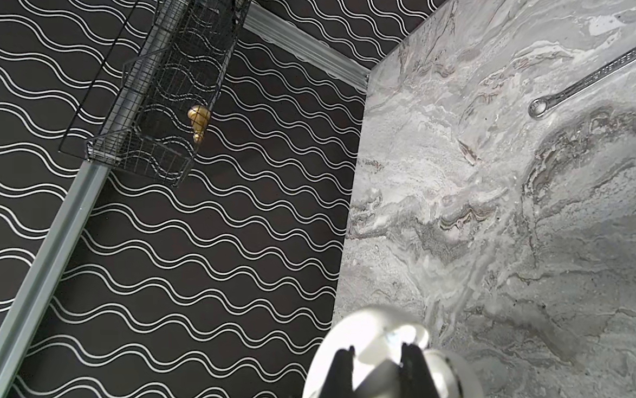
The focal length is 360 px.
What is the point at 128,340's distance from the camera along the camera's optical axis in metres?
0.559

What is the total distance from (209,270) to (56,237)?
19.6 centimetres

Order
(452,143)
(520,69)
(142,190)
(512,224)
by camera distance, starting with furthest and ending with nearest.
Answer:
(142,190), (452,143), (520,69), (512,224)

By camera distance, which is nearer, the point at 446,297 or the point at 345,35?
the point at 446,297

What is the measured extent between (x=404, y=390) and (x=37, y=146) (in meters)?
0.627

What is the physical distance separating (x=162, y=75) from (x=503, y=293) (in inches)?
23.89

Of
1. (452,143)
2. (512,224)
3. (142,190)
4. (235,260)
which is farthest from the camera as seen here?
(235,260)

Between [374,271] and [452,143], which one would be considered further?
[374,271]

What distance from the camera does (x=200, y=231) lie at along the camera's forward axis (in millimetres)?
627

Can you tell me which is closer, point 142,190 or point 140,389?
point 140,389

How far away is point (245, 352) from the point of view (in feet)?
2.033

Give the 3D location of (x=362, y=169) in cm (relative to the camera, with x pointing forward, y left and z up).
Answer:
(68.0, -8.7, 5.4)

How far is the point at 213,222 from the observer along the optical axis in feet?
2.099

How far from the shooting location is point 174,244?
608mm

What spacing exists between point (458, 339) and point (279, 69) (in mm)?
598

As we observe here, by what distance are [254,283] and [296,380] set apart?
16.5 cm

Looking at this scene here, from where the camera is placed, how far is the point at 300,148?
74.4 centimetres

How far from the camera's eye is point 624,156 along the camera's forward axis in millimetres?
258

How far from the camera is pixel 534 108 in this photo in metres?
0.350

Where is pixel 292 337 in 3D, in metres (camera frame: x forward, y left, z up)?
(0.657, 0.036, -0.216)

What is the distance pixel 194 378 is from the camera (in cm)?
58.4

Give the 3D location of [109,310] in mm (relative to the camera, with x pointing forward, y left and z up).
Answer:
(557, 271, -136)

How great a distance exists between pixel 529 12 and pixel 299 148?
0.472 m
